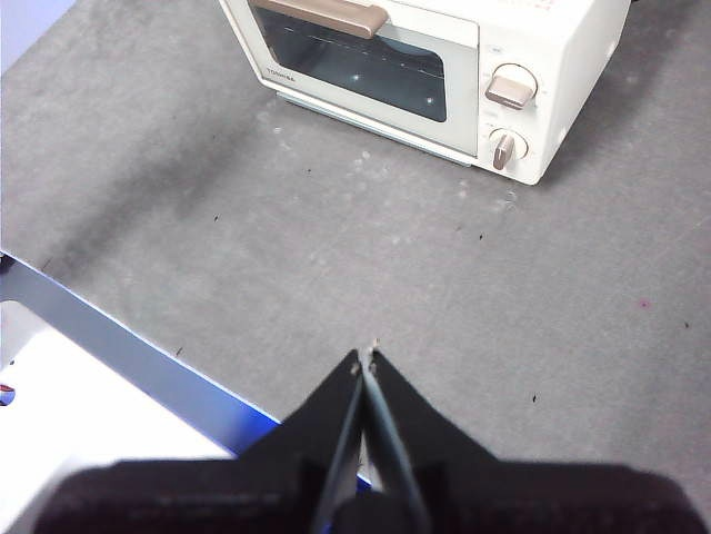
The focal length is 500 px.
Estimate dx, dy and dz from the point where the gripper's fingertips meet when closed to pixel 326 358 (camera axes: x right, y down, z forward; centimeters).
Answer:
(-3.7, 6.5, 35.1)

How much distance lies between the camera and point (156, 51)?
72.5cm

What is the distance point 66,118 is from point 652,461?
0.793m

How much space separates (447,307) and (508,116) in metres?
0.182

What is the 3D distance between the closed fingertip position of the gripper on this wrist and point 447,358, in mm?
344

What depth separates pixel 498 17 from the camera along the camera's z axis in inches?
13.97

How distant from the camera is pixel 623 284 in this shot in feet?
1.520

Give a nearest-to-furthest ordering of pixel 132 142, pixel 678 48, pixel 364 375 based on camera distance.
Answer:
pixel 364 375, pixel 678 48, pixel 132 142

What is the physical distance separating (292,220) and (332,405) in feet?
1.559

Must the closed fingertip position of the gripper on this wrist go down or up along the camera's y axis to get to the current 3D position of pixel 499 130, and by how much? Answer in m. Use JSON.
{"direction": "up", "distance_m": 0.146}

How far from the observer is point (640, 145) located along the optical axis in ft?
1.713

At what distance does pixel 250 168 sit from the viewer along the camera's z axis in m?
0.603

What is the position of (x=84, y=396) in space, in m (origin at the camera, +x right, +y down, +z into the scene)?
(-0.282, 0.132, 0.507)

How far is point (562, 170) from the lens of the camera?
526 mm

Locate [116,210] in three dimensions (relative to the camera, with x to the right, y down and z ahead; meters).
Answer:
(-0.301, -0.066, 0.610)

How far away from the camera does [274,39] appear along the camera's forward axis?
54.1 cm

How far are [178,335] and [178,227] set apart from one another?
0.134 metres

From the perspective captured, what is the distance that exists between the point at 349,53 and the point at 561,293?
1.006 feet

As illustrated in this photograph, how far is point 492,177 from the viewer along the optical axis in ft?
1.765

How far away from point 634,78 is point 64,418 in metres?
0.700

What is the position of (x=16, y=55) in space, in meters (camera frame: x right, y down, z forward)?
(-0.543, -0.328, 0.777)

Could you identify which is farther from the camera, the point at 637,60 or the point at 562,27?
the point at 637,60

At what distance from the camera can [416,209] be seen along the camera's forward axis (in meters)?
0.539

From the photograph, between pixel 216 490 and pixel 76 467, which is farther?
pixel 76 467

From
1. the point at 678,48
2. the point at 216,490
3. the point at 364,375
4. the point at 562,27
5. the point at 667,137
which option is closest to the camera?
the point at 216,490

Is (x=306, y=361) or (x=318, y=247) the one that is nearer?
(x=306, y=361)

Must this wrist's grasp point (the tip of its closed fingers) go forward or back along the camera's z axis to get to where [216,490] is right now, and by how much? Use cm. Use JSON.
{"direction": "back", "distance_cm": 8.0}
